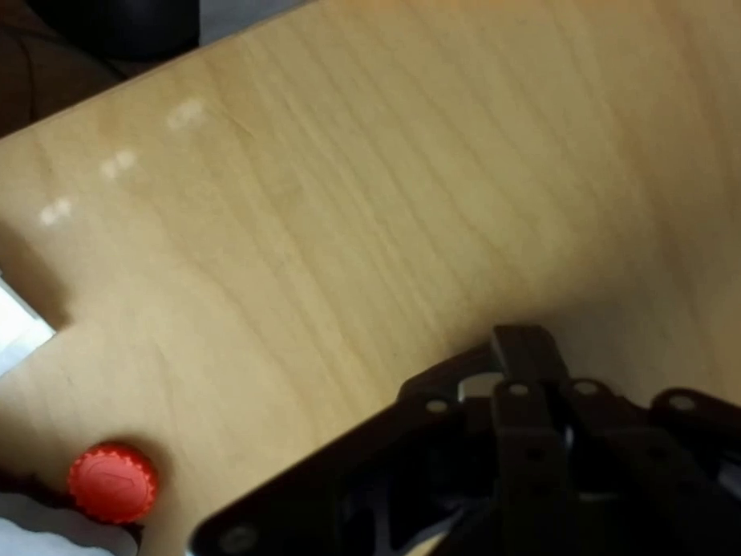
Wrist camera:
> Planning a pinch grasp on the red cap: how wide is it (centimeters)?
3.3 centimetres
